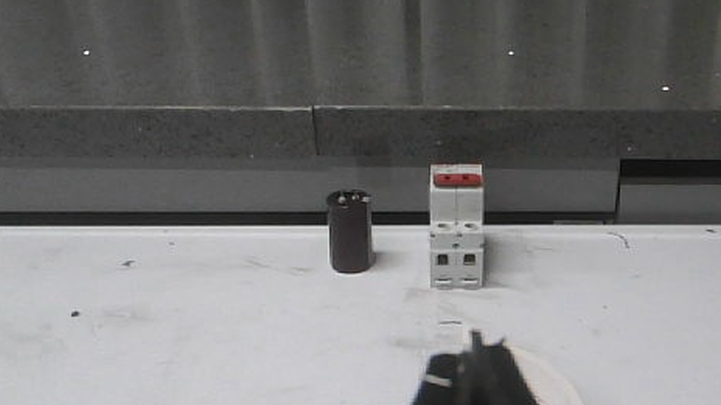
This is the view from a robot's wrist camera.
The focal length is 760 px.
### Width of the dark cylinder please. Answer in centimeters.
2.7

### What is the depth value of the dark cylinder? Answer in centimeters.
51.0

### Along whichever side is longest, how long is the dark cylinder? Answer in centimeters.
5.6

